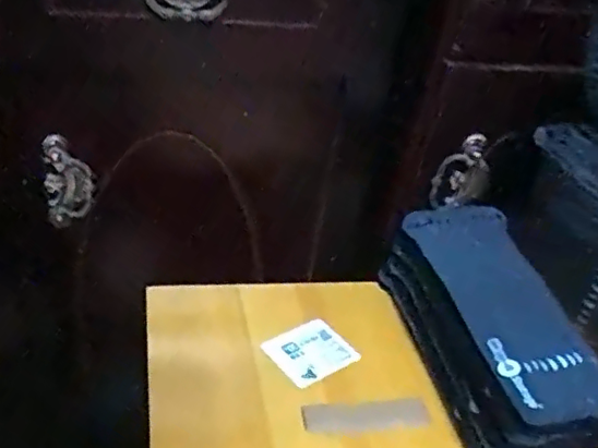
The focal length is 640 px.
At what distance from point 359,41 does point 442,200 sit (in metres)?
0.176

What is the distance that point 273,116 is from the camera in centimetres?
55.9

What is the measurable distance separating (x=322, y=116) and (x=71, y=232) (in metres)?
0.254

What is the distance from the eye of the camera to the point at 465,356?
441 mm

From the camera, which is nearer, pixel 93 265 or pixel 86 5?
pixel 86 5

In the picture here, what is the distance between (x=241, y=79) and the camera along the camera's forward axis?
0.531 meters

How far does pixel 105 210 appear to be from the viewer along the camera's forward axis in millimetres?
588

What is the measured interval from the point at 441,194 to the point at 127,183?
292 mm

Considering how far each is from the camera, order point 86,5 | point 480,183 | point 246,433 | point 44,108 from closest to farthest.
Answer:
point 246,433 < point 86,5 < point 44,108 < point 480,183

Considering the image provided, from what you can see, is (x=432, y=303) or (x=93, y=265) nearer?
(x=432, y=303)

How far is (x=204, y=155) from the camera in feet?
1.885

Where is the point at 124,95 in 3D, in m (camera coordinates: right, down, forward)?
(-0.141, -0.104, 0.522)

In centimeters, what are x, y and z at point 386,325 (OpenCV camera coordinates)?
(7.0, 8.1, 51.6)

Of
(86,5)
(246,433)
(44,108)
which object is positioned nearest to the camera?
(246,433)

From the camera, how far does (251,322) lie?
496mm

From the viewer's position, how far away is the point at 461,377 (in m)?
0.443

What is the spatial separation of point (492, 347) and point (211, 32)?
12.05 inches

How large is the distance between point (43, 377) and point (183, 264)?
172 mm

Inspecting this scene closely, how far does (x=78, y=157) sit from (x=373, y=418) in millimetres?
332

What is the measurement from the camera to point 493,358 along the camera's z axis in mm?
419

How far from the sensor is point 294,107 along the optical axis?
0.554 m

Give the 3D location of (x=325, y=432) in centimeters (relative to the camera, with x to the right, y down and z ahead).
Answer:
(1.8, 13.8, 42.2)

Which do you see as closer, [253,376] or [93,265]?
[253,376]
